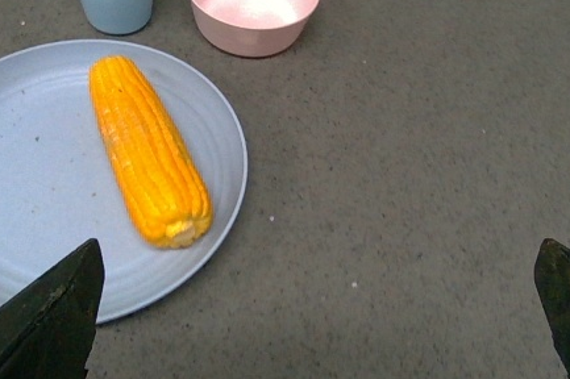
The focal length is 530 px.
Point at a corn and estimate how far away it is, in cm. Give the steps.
Position in the image: (162, 184)
Edges: (112, 166), (181, 136)
Apparent size = √((181 − 112)² + (166 − 136)²) = 75 px
Real size ≈ 4.8 cm
Distance from the camera = focal length × real size / apparent size = 530 × 4.8 / 75 = 33.9 cm
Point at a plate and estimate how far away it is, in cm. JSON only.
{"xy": [0, 184], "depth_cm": 35.0}
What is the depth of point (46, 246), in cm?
32.8
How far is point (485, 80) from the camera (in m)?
0.485
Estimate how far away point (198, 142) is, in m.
0.384
